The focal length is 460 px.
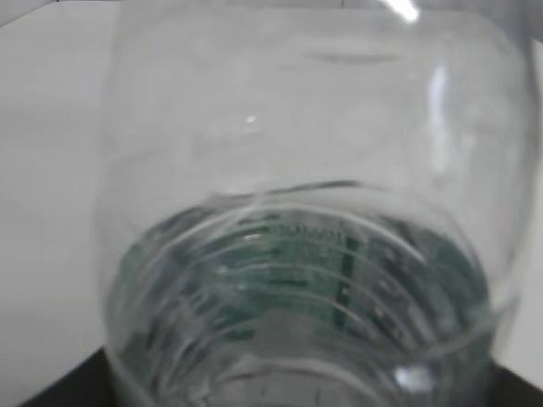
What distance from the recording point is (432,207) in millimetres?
265

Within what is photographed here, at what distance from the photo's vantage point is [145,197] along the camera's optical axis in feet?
0.859

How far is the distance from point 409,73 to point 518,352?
28.3cm

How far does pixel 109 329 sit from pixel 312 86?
264mm

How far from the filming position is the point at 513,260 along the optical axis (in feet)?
0.746

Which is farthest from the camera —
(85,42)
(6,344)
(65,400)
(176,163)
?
(85,42)

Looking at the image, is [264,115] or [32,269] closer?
[32,269]

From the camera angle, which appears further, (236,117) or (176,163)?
(236,117)

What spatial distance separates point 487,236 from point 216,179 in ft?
0.512

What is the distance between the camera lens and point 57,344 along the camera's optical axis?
18.2 cm

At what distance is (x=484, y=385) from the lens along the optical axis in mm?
78

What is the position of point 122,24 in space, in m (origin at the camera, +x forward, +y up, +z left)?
(0.505, 0.199, 0.166)

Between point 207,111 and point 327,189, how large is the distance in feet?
0.413

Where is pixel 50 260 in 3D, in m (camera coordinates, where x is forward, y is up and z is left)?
(0.218, -0.027, 0.104)

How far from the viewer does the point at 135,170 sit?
283 millimetres

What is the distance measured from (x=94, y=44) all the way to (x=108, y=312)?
0.358 metres

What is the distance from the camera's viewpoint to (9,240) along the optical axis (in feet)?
0.752

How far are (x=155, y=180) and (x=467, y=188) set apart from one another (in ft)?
0.623

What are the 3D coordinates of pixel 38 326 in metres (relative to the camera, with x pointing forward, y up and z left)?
(0.188, -0.050, 0.094)

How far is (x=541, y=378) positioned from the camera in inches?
6.74

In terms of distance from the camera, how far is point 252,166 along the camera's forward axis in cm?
29.4

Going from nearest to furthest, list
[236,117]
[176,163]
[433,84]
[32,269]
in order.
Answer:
[32,269] → [176,163] → [236,117] → [433,84]

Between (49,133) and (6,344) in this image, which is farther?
(49,133)
